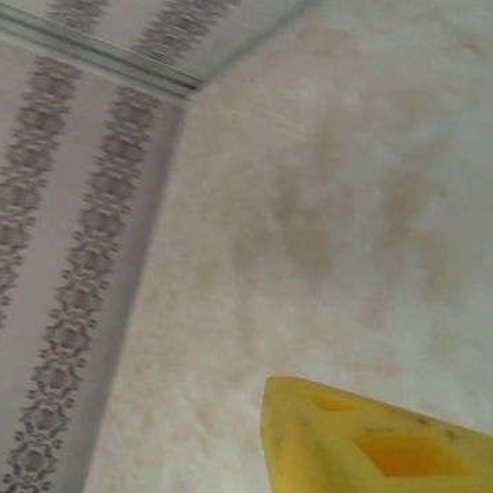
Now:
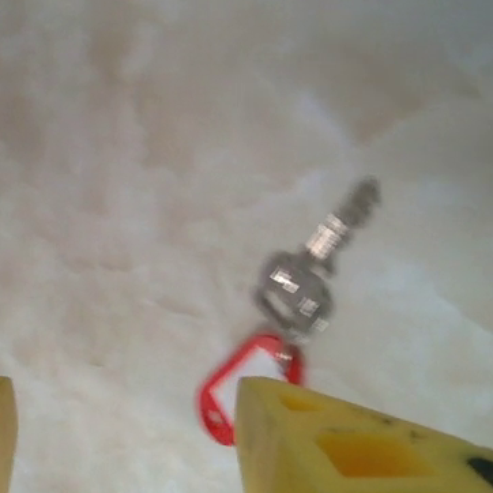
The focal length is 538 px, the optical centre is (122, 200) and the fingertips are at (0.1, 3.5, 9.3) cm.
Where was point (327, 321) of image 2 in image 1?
out of view
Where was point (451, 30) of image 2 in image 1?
out of view
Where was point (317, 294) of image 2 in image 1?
out of view
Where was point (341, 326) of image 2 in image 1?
out of view
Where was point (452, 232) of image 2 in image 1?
out of view
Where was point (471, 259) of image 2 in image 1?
out of view
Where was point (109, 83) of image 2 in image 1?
[399, 233]
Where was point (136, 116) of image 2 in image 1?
[420, 261]
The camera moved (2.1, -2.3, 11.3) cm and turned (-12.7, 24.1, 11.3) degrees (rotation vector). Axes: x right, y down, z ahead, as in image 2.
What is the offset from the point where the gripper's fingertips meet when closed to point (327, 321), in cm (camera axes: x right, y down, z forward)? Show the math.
In image 1: out of view, so can't triangulate
Depth ~ 15.5 cm
Right of the camera = (x - centre x) * depth / focal length = (327 - 122) * 15.5 / 538 = 5.9 cm
Down from the camera = (y - centre y) * depth / focal length = (321 - 200) * 15.5 / 538 = 3.5 cm
From the fingertips = (right, down, depth) - fingertips = (5.9, 3.5, 15.5) - (0.1, 3.5, 9.3) = (5.8, 0.0, 6.2) cm
Between the fingers? no
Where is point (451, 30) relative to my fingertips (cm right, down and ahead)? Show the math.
In image 1: out of view, so can't triangulate
Depth ~ 13.1 cm
Right of the camera = (x - centre x) * depth / focal length = (451 - 122) * 13.1 / 538 = 8.0 cm
Down from the camera = (y - centre y) * depth / focal length = (30 - 200) * 13.1 / 538 = -4.1 cm
From the fingertips = (right, down, depth) - fingertips = (8.0, -4.1, 13.1) - (0.1, 3.5, 9.3) = (7.9, -7.6, 3.8) cm
Between the fingers? no
